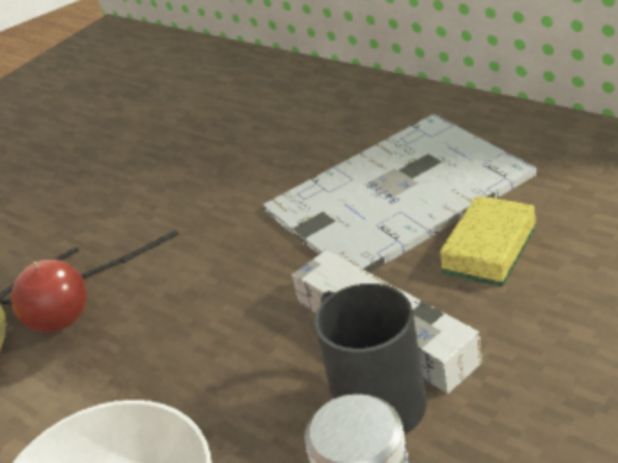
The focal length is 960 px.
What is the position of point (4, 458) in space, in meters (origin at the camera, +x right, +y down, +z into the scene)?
(-0.269, 0.200, 0.853)

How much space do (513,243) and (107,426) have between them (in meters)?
0.410

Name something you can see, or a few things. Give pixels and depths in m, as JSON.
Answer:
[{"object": "book", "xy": [398, 193], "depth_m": 1.048}]

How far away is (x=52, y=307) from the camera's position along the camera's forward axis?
36.82 inches

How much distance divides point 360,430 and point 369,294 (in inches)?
6.65

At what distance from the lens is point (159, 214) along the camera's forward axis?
1110 millimetres

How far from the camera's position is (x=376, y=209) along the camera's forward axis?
1032 millimetres

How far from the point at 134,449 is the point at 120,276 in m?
0.253

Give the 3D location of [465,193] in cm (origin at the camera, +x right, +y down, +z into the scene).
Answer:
(16.6, -4.1, 102.7)

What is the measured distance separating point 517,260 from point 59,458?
46.1 cm

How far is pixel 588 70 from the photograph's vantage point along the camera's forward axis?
109.3 centimetres

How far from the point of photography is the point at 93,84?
4.615ft

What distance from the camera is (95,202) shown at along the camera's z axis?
1.155 metres

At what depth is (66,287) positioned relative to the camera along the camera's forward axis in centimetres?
94.3

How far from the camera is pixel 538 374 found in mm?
826
